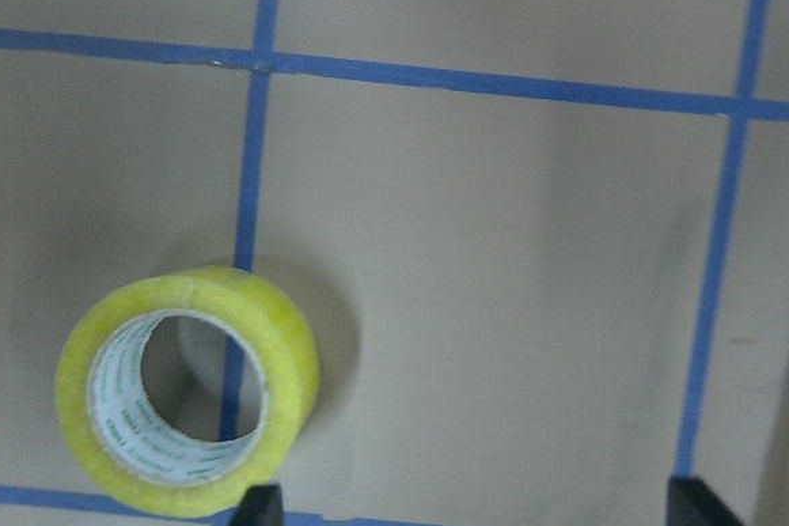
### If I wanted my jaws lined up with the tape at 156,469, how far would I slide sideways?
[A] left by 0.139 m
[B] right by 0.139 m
[A] left by 0.139 m

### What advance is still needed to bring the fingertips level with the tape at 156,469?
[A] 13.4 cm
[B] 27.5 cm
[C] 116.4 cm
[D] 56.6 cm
[A] 13.4 cm

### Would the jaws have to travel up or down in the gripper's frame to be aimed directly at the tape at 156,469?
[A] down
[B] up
[A] down

